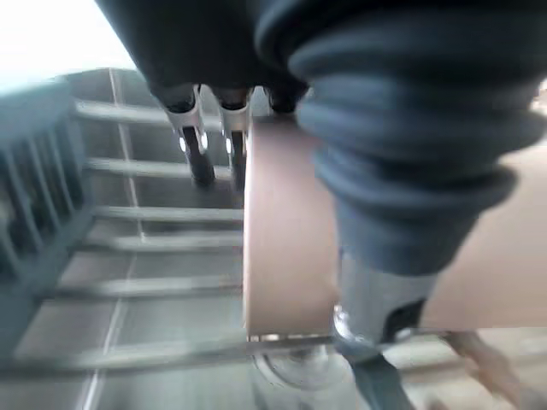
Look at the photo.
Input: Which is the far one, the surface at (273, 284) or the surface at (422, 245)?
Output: surface at (273, 284)
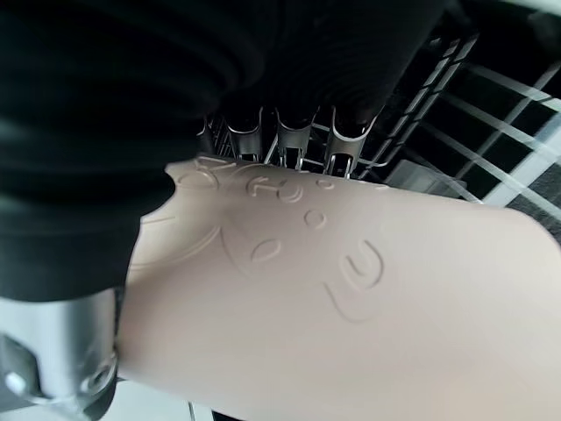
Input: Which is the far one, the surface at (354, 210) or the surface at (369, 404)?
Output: surface at (354, 210)
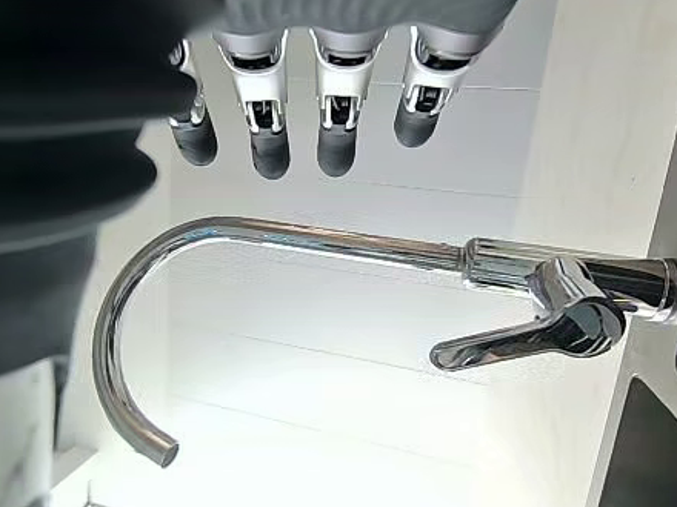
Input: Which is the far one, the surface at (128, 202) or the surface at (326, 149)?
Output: surface at (326, 149)
